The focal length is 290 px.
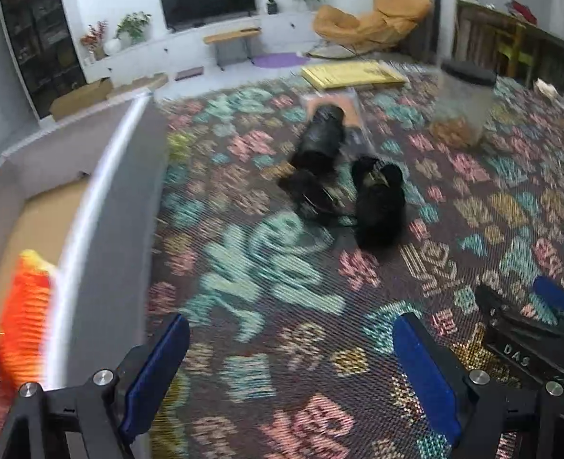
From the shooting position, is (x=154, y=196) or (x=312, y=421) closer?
(x=312, y=421)

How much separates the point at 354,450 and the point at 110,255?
0.225 metres

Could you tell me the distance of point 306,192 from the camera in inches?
11.30

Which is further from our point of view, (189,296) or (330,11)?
(330,11)

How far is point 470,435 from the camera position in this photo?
1.74 inches

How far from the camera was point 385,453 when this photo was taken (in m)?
0.147

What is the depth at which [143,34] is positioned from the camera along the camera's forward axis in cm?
220.0

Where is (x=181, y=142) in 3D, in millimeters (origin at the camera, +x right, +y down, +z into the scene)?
(-159, -139, 435)

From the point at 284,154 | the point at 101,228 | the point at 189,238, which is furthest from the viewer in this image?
the point at 284,154

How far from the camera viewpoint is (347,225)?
288 mm

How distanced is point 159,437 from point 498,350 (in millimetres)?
248

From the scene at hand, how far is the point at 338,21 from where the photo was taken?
1.801 metres

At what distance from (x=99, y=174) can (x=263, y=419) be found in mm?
235

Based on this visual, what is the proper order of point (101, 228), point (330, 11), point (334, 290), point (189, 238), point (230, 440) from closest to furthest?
point (230, 440) < point (101, 228) < point (334, 290) < point (189, 238) < point (330, 11)

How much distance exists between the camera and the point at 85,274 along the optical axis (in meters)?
0.156

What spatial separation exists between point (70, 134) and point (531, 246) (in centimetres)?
62.4

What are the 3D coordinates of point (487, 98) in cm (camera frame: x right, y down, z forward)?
(28.1, -18.2, 30.2)

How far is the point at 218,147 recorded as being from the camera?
0.409 meters

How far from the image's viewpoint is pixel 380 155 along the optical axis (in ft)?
1.185

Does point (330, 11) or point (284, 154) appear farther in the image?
point (330, 11)

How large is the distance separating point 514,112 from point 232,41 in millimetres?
2500

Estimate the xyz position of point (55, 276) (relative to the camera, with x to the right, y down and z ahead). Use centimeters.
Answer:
(-20.0, 4.0, 20.0)

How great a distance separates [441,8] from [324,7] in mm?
1091
